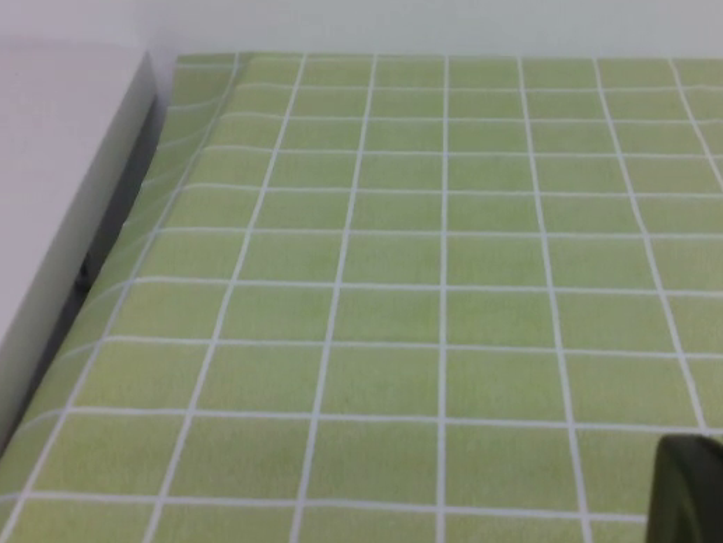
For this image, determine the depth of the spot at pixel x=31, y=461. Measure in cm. 33.8 cm
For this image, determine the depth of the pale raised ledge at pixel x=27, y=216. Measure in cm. 48.8 cm
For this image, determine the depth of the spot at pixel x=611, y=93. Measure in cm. 57.7 cm
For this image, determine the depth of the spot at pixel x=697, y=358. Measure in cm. 36.6 cm
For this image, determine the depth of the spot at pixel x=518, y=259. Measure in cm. 43.0 cm
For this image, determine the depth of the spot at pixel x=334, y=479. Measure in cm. 32.1 cm
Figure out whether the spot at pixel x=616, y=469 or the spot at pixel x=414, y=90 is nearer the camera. the spot at pixel x=616, y=469
